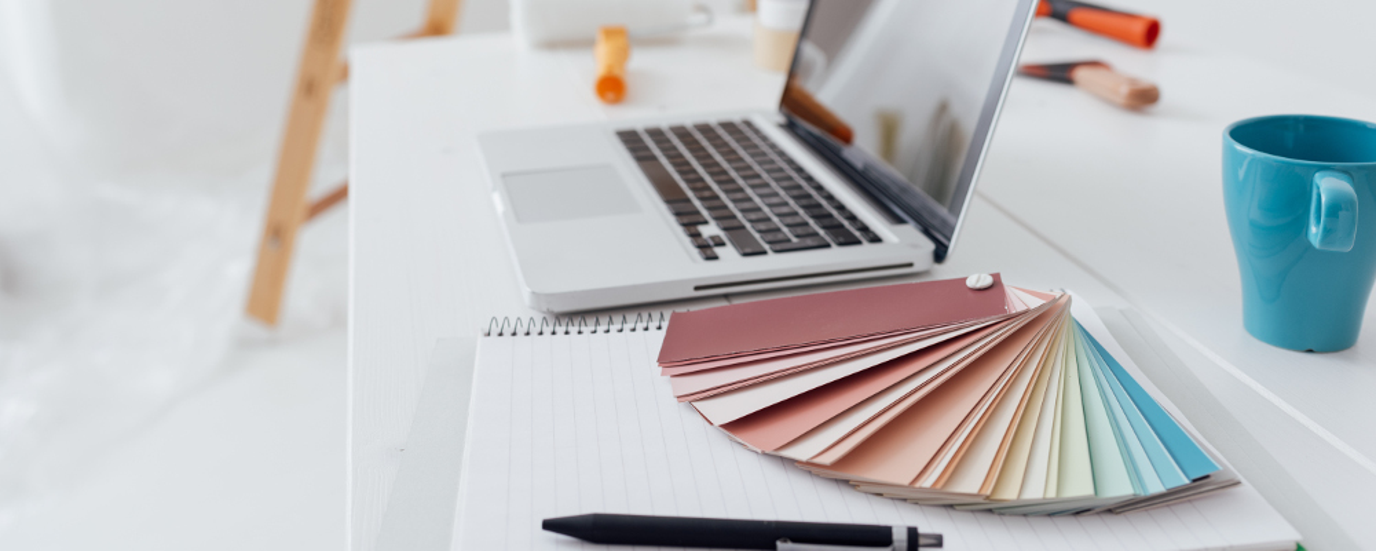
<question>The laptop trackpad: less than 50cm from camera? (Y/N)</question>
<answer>N</answer>
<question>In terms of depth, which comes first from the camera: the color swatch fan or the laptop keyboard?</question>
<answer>the color swatch fan</answer>
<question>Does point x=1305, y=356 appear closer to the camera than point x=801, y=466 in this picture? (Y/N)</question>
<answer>N</answer>
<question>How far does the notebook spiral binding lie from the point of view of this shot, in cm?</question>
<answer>65.4cm</answer>
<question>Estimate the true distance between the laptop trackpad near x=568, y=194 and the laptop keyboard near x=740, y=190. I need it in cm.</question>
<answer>10.7cm</answer>
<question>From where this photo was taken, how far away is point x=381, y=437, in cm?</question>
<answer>58.3cm</answer>
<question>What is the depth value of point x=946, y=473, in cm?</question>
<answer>51.3cm</answer>
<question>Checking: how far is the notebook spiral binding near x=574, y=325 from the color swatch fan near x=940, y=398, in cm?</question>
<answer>19.7cm</answer>
